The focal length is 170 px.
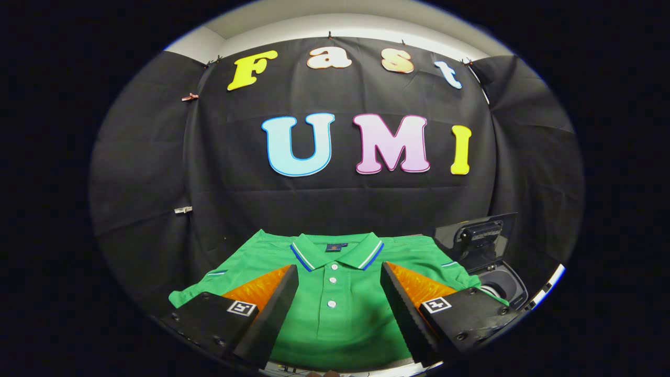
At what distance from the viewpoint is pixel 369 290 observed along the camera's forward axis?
17.9cm

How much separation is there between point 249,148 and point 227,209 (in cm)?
36.6

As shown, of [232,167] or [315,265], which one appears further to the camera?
[232,167]

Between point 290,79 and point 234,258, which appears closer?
point 234,258

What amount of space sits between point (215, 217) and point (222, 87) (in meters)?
0.801

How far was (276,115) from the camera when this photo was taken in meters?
0.643

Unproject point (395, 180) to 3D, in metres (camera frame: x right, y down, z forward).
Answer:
(0.269, -0.082, 0.781)

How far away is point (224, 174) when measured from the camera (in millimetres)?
682

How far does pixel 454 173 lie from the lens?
2.546 feet

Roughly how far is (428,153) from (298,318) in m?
0.877

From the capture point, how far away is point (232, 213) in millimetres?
742

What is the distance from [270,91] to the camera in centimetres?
60.7

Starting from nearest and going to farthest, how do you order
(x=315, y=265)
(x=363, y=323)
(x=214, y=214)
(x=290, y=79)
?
(x=363, y=323)
(x=315, y=265)
(x=290, y=79)
(x=214, y=214)

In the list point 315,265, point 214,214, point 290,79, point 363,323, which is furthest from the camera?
point 214,214

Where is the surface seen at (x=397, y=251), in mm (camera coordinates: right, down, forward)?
(102, 111, 274)

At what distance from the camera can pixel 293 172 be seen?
28.20 inches

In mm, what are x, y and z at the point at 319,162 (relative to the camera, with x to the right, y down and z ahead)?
(-85, -164, 721)

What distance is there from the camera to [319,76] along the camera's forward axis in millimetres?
620

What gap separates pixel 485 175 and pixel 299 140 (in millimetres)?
1104

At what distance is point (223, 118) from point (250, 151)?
270mm

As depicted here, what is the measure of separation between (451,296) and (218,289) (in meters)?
0.259

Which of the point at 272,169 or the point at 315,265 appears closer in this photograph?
the point at 315,265

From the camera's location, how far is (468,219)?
838mm
